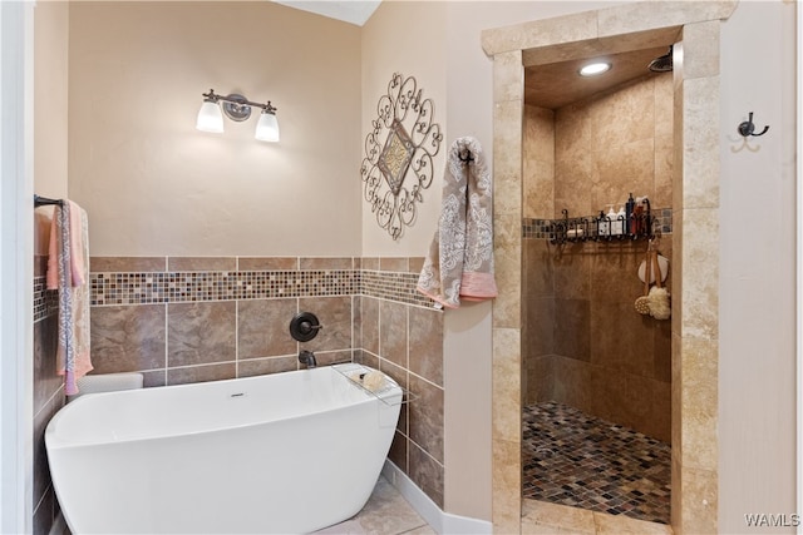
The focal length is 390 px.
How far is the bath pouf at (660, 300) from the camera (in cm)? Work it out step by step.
Edge pixels: (658, 286), (658, 319)
Physical size ≈ 21.8 cm
Size in pixels = 319 − 286 = 33 px
Distance from the camera = focal length × physical size / size in pixels = 390 × 21.8 / 33 = 257.6 cm
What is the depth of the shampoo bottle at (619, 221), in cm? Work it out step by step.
Edge pixels: (619, 208), (621, 235)
Physical size ≈ 19.3 cm
Size in pixels = √((621 − 619)² + (235 − 208)²) = 27 px
Distance from the camera = focal length × physical size / size in pixels = 390 × 19.3 / 27 = 278.8 cm
